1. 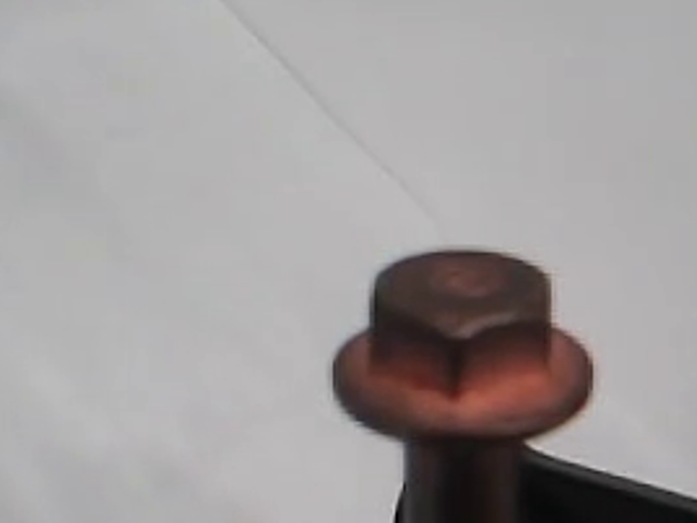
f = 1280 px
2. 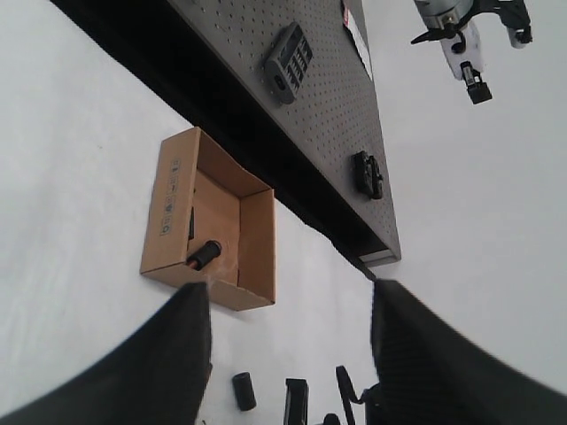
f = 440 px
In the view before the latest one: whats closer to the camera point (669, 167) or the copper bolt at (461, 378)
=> The copper bolt at (461, 378).
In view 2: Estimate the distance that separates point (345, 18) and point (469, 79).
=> Roughly 559mm.
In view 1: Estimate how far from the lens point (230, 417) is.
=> Roughly 513mm.
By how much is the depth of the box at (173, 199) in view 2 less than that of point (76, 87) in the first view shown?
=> 223mm.
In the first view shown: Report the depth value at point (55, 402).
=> Roughly 458mm.
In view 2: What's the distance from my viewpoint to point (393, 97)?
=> Roughly 1246mm.
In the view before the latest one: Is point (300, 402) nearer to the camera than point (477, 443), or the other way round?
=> Point (477, 443).
